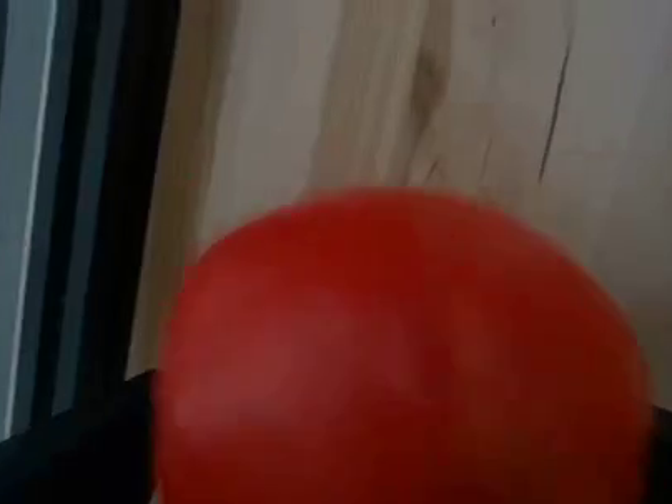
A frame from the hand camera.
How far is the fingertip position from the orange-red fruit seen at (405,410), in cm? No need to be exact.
Roughly 5 cm.
